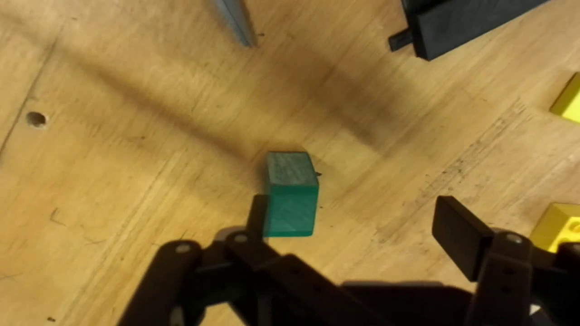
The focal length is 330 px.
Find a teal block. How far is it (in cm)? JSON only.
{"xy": [292, 208], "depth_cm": 17.7}
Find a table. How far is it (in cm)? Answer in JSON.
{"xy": [136, 218], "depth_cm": 21.5}
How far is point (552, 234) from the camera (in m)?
0.260
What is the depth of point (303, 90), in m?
0.189
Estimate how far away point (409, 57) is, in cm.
18.7
